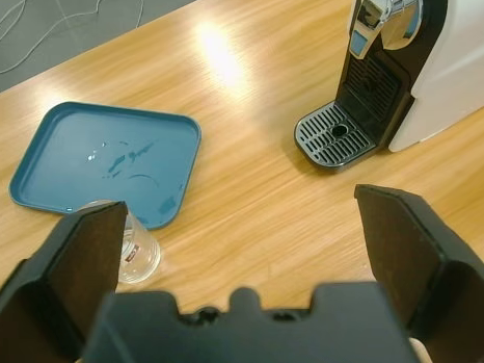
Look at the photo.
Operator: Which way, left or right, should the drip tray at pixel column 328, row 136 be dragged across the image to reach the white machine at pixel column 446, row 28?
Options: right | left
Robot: right
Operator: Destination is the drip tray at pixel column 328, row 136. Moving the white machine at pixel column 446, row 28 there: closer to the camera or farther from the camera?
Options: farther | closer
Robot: farther
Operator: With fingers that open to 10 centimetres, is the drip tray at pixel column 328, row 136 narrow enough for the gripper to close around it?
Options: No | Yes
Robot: Yes
